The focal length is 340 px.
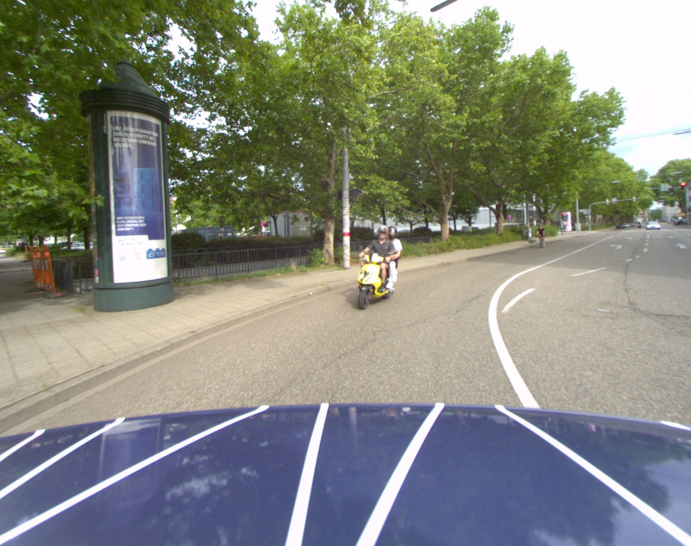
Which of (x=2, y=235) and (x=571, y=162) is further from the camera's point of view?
(x=571, y=162)

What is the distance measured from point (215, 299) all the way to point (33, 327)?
3.43 metres

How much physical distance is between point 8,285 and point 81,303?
7219 mm

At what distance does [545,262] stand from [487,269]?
162 inches

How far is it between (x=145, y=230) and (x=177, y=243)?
1051 cm

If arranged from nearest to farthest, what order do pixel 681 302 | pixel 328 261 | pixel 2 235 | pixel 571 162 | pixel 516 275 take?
pixel 681 302
pixel 516 275
pixel 328 261
pixel 2 235
pixel 571 162

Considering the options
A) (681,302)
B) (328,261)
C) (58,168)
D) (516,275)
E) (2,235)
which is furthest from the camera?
(2,235)

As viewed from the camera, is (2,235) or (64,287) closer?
(64,287)

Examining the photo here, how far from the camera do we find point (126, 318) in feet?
21.4

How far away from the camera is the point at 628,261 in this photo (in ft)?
49.4

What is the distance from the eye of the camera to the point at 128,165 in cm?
628

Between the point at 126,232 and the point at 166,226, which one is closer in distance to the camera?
the point at 126,232

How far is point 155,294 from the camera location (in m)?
6.87

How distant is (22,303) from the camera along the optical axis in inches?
344

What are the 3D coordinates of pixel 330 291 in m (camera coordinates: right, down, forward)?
(-0.42, 0.46, 9.42)

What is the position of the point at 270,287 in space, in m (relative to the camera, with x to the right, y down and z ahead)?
(-2.22, 0.39, 10.05)

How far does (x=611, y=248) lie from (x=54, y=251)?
1562 inches

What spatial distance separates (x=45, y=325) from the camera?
6.25 m

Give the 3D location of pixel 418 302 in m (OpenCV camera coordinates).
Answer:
(1.70, 0.65, 8.29)

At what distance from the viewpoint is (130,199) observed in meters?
6.38

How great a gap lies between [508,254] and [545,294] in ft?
48.7

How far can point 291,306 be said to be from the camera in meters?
7.66

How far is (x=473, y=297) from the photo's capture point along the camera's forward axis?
8.68 metres
